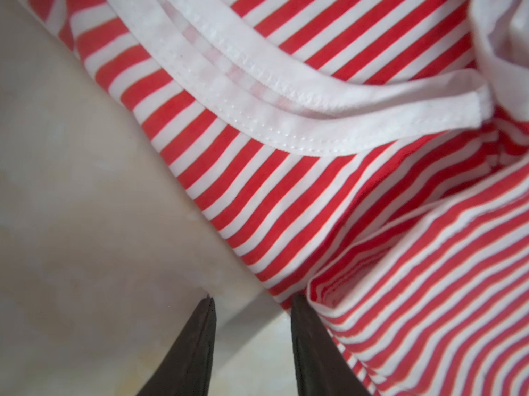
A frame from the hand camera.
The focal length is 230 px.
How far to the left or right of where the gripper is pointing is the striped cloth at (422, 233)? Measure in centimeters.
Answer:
Looks like 5.9 centimeters right.
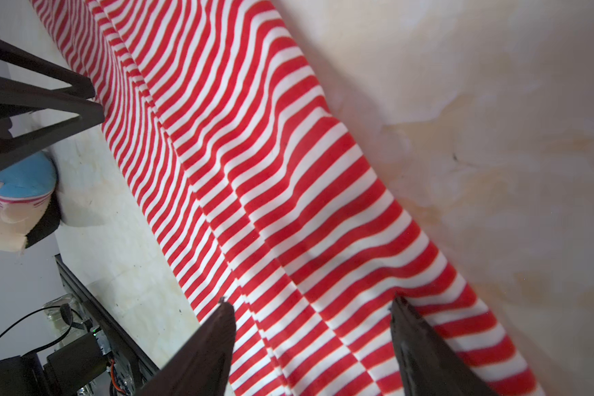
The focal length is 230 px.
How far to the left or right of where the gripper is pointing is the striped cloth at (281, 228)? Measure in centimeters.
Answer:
Looks like 1.7 centimeters left.
